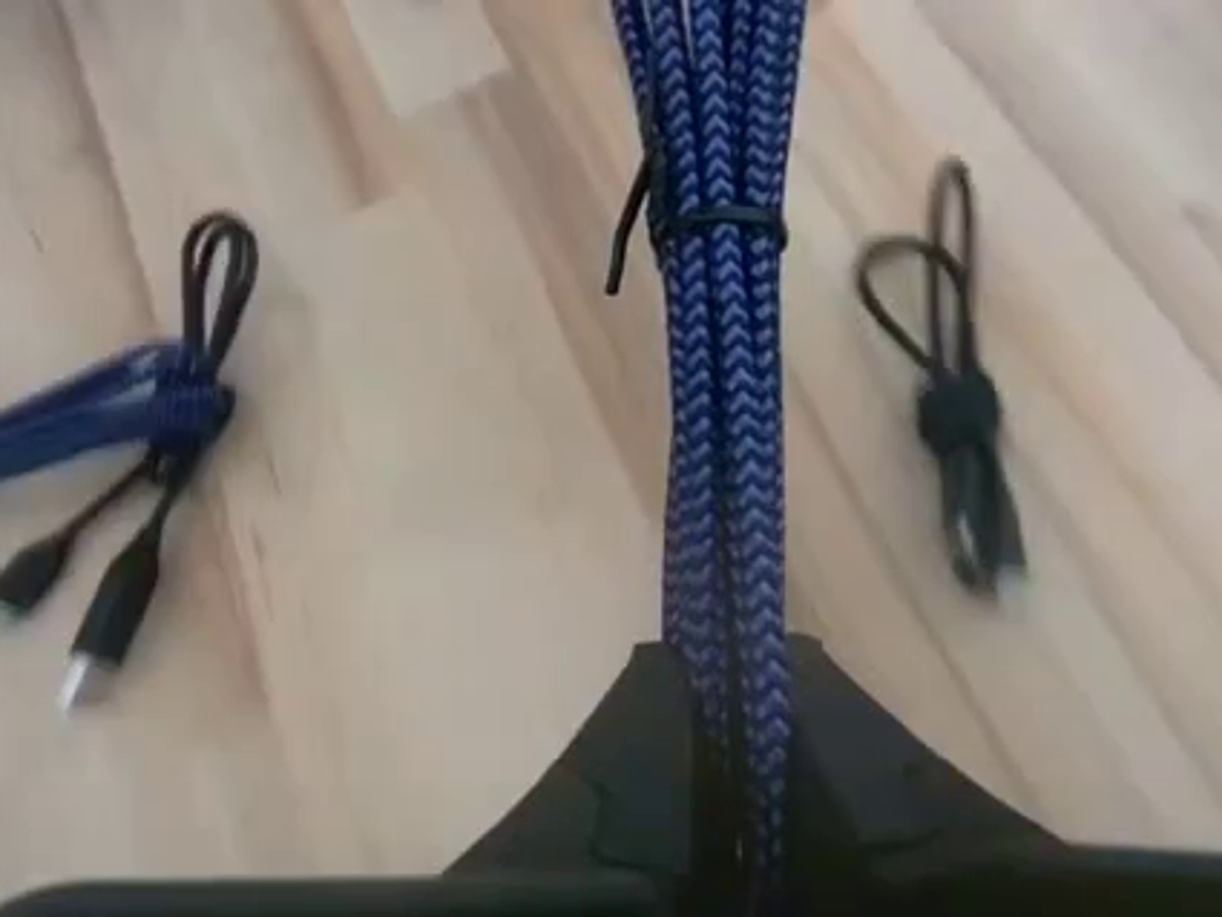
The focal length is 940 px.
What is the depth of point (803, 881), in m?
0.07
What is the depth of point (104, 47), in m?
0.33
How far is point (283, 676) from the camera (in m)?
0.24
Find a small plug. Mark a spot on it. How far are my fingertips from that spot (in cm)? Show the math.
Where the fingertips would meet: pixel (710, 683), depth ≈ 10.9 cm
Small plug: pixel (125, 590), depth ≈ 24.9 cm
Forward = object depth - fingertip depth = 24.9 - 10.9 = 14.0 cm
Right of the fingertips ≈ -14.3 cm
Down from the fingertips ≈ -0.1 cm
Total distance = √(forward² + right² + down²) = √(14.0² + (-14.3)² + (-0.1)²) = 20.0 cm
